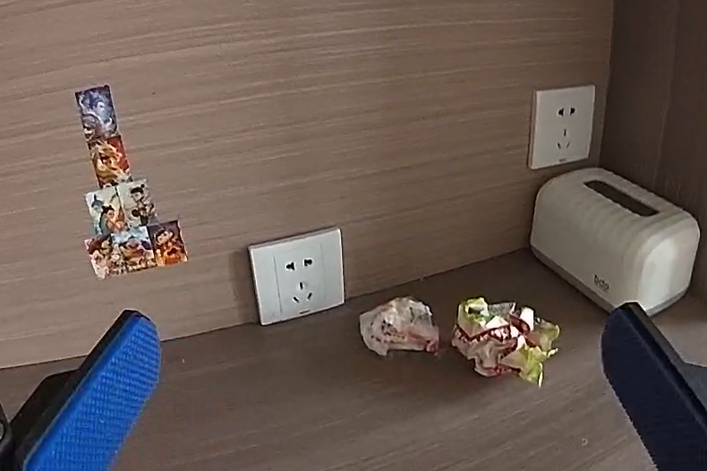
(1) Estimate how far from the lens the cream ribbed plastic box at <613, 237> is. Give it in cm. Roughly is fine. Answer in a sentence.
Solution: The estimated depth of the cream ribbed plastic box at <613, 237> from the camera is 48 cm.
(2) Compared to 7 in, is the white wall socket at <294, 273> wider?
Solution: no
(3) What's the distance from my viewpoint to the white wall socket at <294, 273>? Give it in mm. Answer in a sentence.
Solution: The white wall socket at <294, 273> has a depth from the camera of 490 mm.
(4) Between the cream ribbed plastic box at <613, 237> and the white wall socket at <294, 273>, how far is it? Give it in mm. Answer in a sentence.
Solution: As the crow flies, the white wall socket at <294, 273> to the cream ribbed plastic box at <613, 237> is 297 mm.
